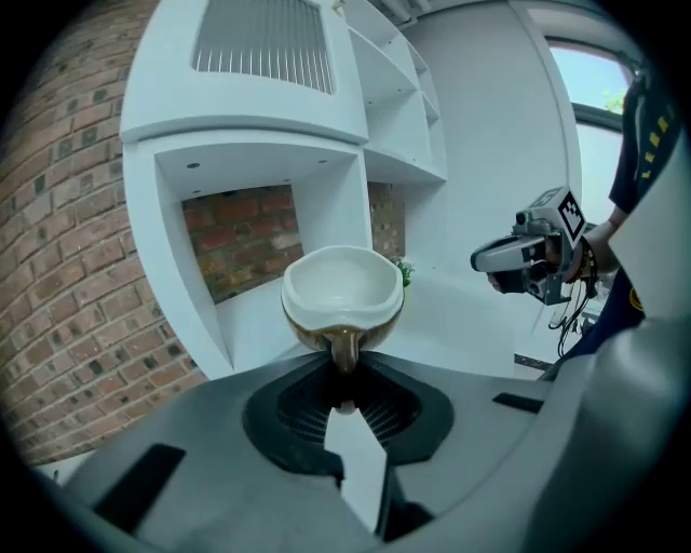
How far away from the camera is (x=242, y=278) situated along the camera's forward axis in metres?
0.419

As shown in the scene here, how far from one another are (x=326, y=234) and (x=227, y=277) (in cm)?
29.8

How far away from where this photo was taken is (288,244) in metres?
0.506

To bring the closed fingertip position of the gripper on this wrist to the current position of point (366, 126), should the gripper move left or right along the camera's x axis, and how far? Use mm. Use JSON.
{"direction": "right", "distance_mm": 24}

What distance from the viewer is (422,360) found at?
41.2cm

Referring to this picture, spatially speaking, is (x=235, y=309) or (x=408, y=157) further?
(x=408, y=157)

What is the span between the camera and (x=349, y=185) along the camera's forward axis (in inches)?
10.28

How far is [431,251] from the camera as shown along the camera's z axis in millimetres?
878

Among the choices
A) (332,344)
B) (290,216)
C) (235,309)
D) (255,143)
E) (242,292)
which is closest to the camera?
(332,344)

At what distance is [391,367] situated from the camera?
2.98 inches

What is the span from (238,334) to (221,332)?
3.9cm

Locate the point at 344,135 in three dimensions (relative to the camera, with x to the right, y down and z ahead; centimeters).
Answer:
(-0.2, -19.3, 18.7)

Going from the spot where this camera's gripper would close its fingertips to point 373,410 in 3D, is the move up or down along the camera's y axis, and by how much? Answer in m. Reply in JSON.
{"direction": "down", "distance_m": 0.027}

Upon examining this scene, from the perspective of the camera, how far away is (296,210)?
0.400 m

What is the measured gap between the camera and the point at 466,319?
1.744 feet

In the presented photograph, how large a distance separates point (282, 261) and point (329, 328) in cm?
44.9

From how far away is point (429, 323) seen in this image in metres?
0.544

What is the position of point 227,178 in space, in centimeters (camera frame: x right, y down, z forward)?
(-19.3, -15.4, 20.7)

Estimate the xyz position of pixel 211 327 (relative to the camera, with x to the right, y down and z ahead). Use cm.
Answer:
(-16.3, 6.5, 15.8)

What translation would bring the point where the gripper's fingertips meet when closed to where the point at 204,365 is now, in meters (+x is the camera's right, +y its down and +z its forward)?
(-0.161, 0.046, 0.019)

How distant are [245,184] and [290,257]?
0.914 feet

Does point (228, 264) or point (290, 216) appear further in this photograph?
point (290, 216)

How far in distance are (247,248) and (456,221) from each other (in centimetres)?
92.1

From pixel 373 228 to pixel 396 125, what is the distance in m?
0.488

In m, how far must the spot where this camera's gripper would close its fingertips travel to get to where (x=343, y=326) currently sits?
0.023

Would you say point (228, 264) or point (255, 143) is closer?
point (255, 143)

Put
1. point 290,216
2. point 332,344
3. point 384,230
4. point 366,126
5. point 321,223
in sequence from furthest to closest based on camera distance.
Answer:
1. point 384,230
2. point 290,216
3. point 321,223
4. point 366,126
5. point 332,344
